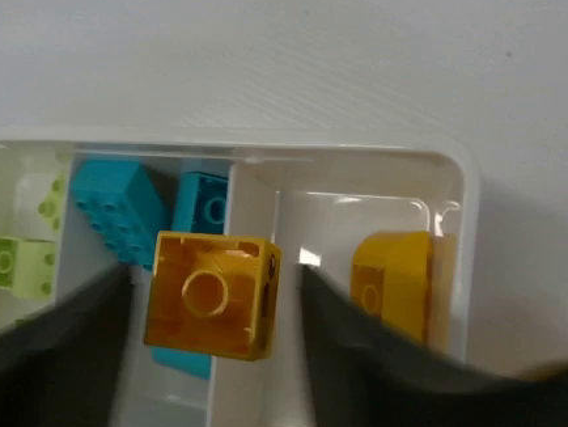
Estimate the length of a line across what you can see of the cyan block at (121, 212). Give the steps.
True span ≈ 3.6 cm
Edges: (97, 230), (155, 189)
Span in the image = √((155 − 97)² + (230 − 189)²) = 71 px
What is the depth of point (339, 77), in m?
0.267
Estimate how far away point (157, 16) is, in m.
0.311
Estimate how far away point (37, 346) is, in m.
0.085
